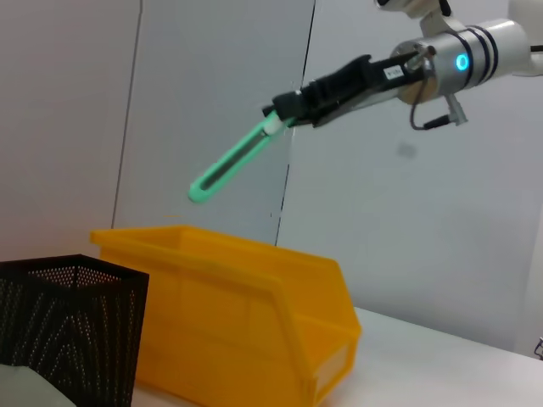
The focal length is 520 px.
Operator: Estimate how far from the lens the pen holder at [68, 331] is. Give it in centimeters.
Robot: 32
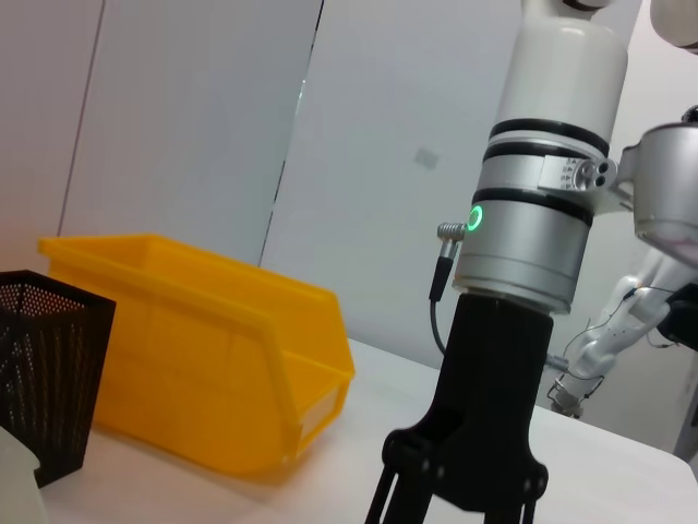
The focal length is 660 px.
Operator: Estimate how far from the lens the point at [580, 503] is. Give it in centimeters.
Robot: 57
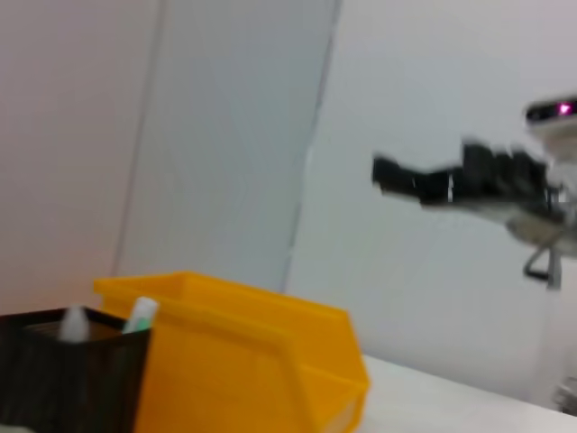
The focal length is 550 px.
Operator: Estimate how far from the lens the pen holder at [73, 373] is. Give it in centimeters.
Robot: 33
